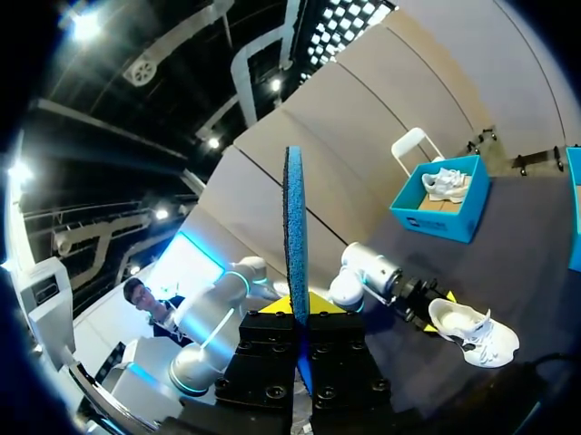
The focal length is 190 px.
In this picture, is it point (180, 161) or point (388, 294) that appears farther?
point (180, 161)

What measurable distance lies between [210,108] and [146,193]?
3.309 meters

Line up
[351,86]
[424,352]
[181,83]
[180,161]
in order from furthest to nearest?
[180,161], [181,83], [351,86], [424,352]

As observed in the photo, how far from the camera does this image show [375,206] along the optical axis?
2007mm

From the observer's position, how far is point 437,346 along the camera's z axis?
0.336 metres

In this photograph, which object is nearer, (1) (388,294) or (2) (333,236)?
(1) (388,294)

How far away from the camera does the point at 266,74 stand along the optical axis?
179.38 inches

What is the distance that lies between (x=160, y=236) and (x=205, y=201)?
16.930ft

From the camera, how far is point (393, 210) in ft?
2.492

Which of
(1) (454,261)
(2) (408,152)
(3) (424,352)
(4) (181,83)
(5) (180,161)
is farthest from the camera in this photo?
(5) (180,161)

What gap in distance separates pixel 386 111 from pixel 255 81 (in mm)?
4926

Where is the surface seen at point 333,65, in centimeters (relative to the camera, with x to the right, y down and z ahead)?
(31.7, -165.5, 148.5)

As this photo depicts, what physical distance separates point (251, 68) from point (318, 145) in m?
4.475

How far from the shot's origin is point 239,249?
6.523 ft

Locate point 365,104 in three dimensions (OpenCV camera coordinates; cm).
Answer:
(64.7, -123.8, 164.6)

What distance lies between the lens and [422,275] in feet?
1.849

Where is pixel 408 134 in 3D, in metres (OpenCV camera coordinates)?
(1.031, -0.874, 1.537)

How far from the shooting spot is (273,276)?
2.083m

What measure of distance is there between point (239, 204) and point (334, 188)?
3.089 ft

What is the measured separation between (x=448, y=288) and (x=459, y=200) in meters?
0.370

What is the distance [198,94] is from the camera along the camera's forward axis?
360.4 centimetres

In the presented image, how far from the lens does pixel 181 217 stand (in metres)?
5.714

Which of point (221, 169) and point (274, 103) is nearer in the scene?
point (221, 169)
